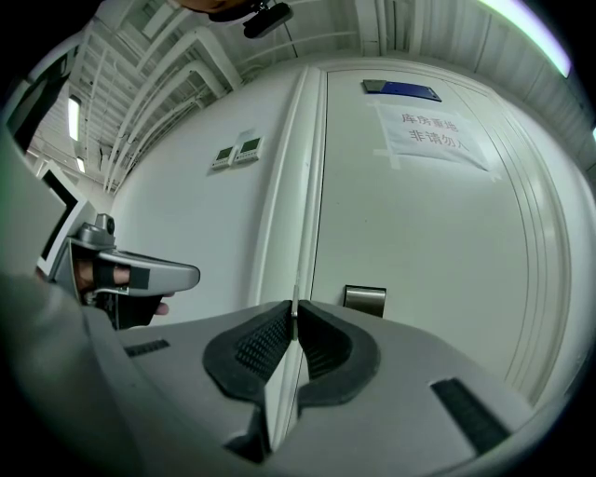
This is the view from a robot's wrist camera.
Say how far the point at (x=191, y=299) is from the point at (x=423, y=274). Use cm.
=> About 54.1 centimetres
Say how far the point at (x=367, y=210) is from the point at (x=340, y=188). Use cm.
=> About 7.0 centimetres
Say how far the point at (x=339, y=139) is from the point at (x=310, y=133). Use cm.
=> About 7.8 centimetres
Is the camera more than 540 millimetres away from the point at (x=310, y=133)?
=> No
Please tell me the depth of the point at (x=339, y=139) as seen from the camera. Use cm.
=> About 30.3 centimetres
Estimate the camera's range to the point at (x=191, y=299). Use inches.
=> About 12.4 inches
